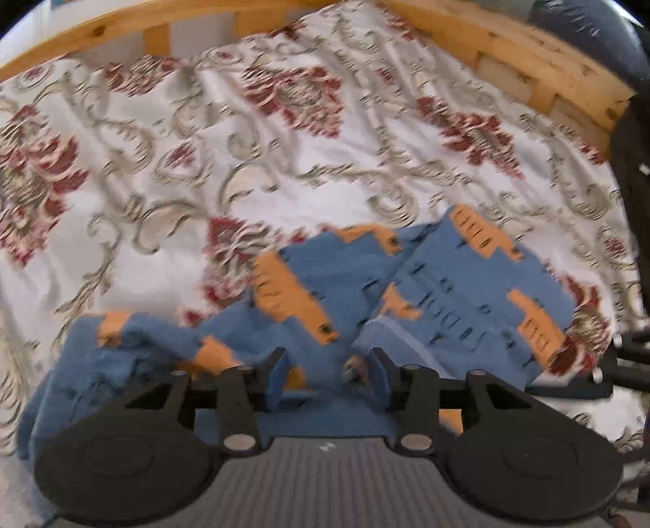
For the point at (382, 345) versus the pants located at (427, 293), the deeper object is the pants located at (427, 293).
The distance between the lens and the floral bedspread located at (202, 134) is 0.262m.
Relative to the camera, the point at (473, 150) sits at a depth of 0.366m.
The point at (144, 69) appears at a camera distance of 0.305m.
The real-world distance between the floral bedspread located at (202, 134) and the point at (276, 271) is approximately 0.174m.
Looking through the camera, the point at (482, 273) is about 0.230m away.
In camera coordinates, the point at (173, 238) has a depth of 0.228m.
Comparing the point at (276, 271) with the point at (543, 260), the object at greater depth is the point at (543, 260).
